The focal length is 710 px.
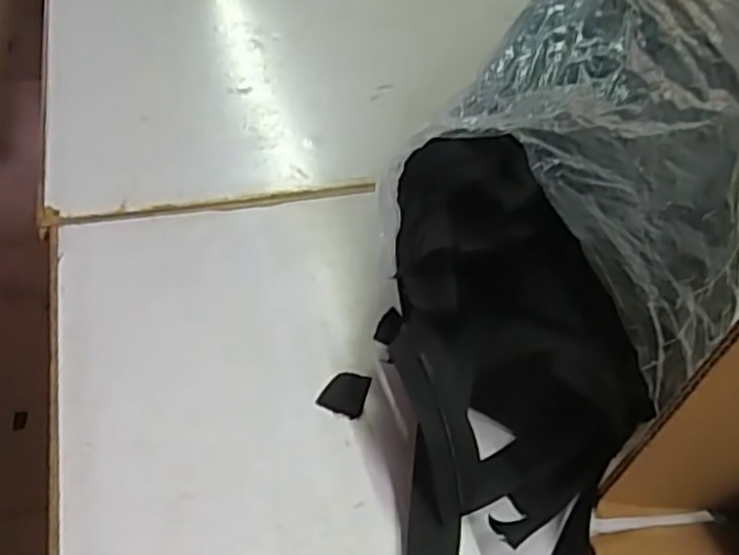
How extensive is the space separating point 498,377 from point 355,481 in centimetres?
9.5

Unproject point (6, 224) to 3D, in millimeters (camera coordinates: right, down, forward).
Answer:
(-761, -112, 1484)

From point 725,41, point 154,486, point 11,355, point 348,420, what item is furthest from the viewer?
point 11,355

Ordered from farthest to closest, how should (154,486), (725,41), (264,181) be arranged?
(264,181) → (725,41) → (154,486)

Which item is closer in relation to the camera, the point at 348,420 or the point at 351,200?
the point at 348,420

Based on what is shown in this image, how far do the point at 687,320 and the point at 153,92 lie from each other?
43.7cm

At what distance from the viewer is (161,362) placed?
40.4cm

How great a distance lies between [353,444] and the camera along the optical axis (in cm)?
38.5

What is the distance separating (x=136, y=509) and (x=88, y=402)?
2.74 inches

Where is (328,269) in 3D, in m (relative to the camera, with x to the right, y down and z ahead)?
(-0.027, -0.005, 0.461)

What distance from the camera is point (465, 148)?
40.9 centimetres

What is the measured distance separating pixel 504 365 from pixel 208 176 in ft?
0.853

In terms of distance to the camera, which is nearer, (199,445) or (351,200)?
(199,445)

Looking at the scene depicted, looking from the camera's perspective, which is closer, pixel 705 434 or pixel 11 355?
pixel 705 434

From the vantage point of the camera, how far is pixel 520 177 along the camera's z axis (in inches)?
16.16

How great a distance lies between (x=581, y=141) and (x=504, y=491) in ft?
0.594

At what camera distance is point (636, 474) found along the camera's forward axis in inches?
12.93

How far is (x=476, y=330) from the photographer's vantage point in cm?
39.8

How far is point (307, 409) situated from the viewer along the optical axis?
39.4 cm

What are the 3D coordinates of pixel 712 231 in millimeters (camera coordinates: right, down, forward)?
(177, -24, 365)

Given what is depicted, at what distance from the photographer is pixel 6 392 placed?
4.088 feet

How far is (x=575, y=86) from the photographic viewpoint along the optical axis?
36.8 centimetres

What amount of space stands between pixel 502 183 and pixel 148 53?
1.220ft
